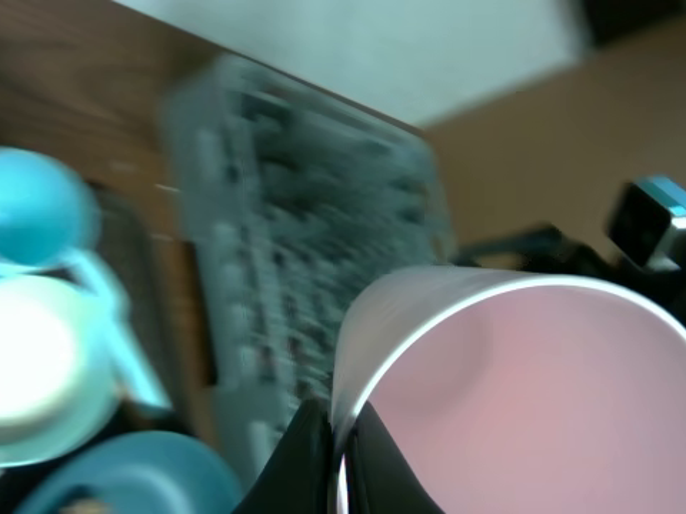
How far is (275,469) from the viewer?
0.06m

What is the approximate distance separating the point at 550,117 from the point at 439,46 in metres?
0.30

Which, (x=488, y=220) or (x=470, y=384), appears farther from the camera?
(x=488, y=220)

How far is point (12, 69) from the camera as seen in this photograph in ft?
1.23

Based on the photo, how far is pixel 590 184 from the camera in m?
0.87

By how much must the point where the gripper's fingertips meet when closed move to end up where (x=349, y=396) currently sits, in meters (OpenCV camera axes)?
(0.003, -0.008, -0.009)

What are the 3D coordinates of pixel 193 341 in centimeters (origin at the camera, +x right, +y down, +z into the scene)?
(-14.8, 8.4, 45.7)

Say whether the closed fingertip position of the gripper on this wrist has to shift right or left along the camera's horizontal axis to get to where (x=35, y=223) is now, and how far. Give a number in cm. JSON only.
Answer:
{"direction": "left", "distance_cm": 20.6}

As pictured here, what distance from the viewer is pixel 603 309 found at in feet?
0.34

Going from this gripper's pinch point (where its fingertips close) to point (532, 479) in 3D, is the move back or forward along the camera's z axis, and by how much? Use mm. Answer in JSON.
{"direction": "forward", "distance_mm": 28}

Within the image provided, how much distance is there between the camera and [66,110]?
15.96 inches

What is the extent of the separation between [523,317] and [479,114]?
93.0 cm

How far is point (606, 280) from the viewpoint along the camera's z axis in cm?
30.8

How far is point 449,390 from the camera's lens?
157mm

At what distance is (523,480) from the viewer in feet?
0.41

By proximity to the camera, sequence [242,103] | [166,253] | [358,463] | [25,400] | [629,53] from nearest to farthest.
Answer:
[358,463]
[25,400]
[166,253]
[242,103]
[629,53]

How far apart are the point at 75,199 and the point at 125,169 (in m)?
0.14

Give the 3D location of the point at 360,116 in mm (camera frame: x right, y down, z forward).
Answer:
(25, -200, 659)

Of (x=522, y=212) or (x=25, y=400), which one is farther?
(x=522, y=212)

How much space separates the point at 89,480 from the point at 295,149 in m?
0.46

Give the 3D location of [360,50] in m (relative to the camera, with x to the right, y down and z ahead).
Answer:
(0.027, -0.310, 0.696)

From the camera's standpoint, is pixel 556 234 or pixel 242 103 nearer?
pixel 556 234

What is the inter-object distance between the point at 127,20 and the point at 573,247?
19.04 inches

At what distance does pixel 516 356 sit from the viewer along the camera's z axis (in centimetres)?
14.2

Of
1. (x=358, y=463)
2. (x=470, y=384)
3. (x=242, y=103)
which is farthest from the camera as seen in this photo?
(x=242, y=103)

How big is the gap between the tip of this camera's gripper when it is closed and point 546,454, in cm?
6.7

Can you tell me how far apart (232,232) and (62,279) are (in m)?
0.15
